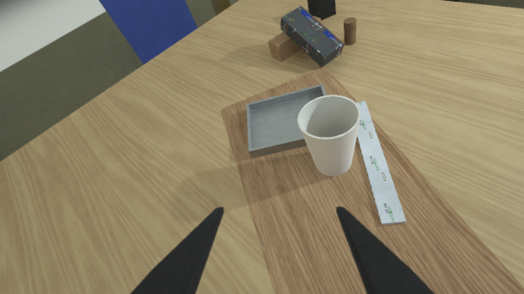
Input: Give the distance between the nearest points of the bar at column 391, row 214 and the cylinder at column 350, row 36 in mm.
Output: 199 mm.
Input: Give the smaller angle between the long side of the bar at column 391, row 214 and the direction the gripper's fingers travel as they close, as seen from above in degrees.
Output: 89°.
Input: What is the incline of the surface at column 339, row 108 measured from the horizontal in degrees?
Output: 83°.
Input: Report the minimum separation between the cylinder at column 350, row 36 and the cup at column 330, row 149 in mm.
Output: 295 mm.
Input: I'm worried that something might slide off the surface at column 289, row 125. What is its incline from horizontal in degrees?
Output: 0°.
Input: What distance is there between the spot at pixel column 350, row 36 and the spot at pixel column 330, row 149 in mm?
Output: 374 mm.
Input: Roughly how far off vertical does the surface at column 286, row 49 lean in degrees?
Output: 0°.
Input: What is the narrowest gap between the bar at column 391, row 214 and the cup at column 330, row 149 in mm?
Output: 17 mm.
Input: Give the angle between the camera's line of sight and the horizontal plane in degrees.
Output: 47°.
